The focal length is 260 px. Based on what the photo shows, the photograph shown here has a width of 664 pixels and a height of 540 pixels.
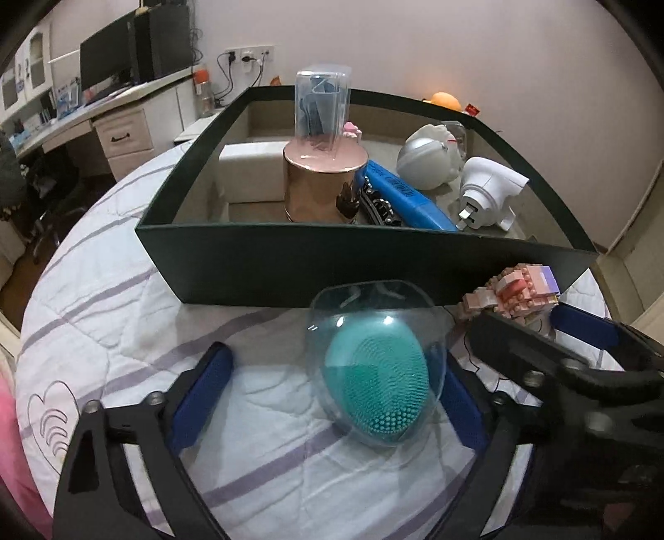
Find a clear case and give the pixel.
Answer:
(322, 108)

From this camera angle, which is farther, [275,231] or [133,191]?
[133,191]

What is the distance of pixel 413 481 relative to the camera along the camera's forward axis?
7.7 centimetres

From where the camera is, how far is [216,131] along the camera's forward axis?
150mm

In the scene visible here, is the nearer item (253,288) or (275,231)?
(275,231)

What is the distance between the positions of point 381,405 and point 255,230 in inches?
2.92

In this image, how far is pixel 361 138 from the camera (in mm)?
252

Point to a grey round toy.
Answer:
(428, 158)

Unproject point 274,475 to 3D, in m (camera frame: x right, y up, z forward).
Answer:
(-0.020, -0.080, 0.076)

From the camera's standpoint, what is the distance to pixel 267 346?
111 mm

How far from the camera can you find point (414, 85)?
0.942m

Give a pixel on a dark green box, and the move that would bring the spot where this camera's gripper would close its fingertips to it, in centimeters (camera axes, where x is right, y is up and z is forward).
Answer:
(332,266), offset (0.3, 3.7, -3.1)

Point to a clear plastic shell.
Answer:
(376, 370)

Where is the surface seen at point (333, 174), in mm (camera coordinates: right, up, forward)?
(3, 46, 114)

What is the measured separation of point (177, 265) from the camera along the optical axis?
0.312 ft

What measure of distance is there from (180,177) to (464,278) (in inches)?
5.95

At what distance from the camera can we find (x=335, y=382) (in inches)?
3.39

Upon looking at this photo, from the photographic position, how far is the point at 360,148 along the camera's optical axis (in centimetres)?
12.8

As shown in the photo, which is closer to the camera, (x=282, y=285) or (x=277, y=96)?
(x=282, y=285)

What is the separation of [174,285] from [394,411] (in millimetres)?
109

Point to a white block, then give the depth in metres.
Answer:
(253,170), 0.148 metres

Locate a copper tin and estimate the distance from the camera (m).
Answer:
(324,187), 0.120 m

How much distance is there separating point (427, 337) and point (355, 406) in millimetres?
39
